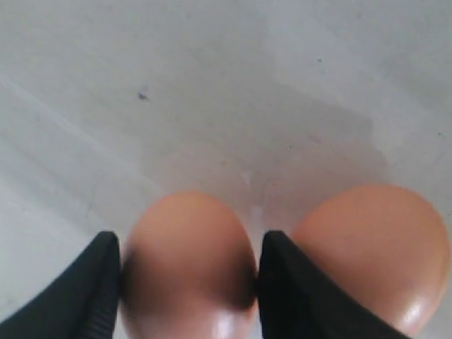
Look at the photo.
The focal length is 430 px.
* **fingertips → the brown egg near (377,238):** 4.8cm
